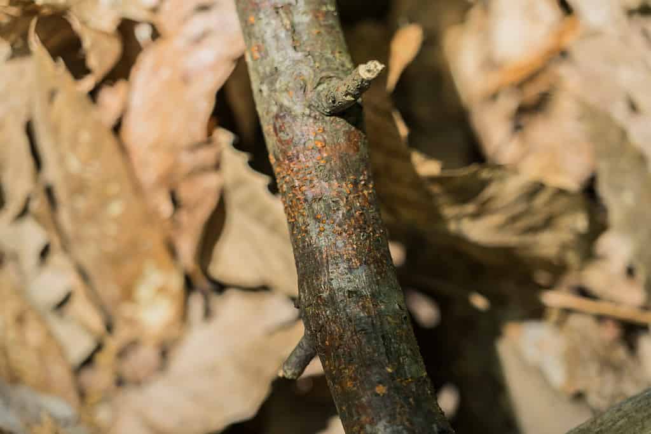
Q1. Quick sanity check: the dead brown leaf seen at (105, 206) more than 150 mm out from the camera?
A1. yes

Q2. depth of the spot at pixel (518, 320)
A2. 307 mm

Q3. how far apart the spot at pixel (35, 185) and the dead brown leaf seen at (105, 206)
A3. 20 mm

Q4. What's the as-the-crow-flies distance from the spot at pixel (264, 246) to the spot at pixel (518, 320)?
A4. 86 mm

